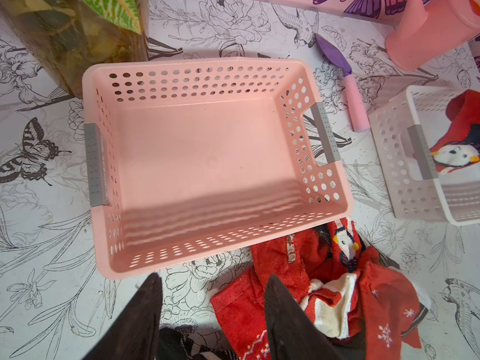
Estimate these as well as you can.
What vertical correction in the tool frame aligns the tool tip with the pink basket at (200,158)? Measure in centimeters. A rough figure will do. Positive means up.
-5
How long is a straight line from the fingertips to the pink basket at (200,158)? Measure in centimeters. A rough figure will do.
23
